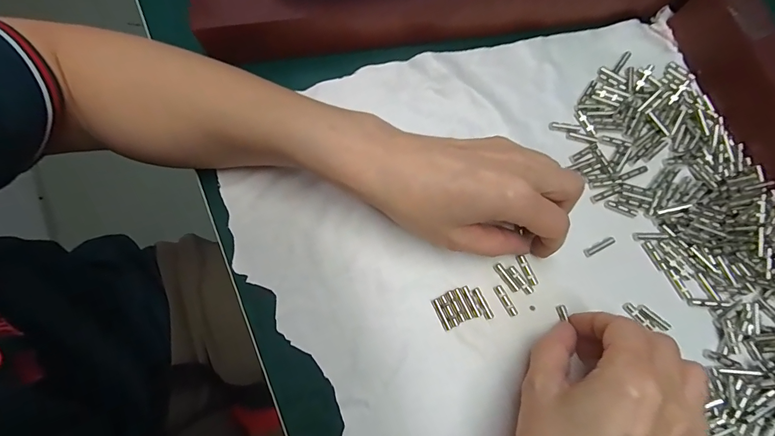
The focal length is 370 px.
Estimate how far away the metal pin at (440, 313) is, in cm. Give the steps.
Opposite edges: (433, 299), (448, 330)
Physical size ≈ 2.1 cm
Apparent size = √((448 − 433)² + (330 − 299)²) = 34 px
Depth = focal length × physical size / apparent size = 370 × 2.1 / 34 = 22.9 cm
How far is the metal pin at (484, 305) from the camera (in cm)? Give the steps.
Opposite edges: (473, 288), (490, 319)
Physical size ≈ 2.2 cm
Apparent size = √((490 − 473)² + (319 − 288)²) = 35 px
Depth = focal length × physical size / apparent size = 370 × 2.2 / 35 = 23.3 cm
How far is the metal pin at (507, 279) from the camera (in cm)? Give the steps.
Opposite edges: (496, 264), (517, 291)
Physical size ≈ 2.2 cm
Apparent size = √((517 − 496)² + (291 − 264)²) = 34 px
Depth = focal length × physical size / apparent size = 370 × 2.2 / 34 = 23.9 cm
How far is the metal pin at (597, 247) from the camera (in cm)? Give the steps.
Opposite edges: (584, 254), (614, 238)
Physical size ≈ 2.2 cm
Apparent size = √((614 − 584)² + (254 − 238)²) = 34 px
Depth = focal length × physical size / apparent size = 370 × 2.2 / 34 = 23.9 cm
